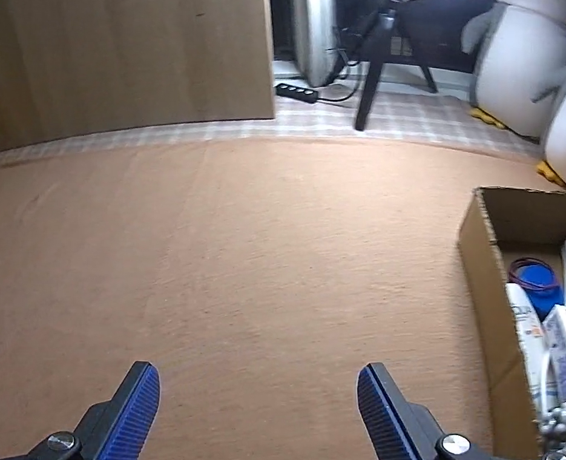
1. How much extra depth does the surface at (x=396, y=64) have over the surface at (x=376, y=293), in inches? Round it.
10 inches.
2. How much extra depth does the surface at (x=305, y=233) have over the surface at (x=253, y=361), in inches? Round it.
3 inches.
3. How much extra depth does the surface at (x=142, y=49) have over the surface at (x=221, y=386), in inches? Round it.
7 inches.
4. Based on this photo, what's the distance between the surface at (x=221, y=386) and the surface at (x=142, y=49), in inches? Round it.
17 inches.
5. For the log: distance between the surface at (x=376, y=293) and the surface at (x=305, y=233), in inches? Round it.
3 inches.
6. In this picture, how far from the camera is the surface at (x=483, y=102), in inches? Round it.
19 inches.
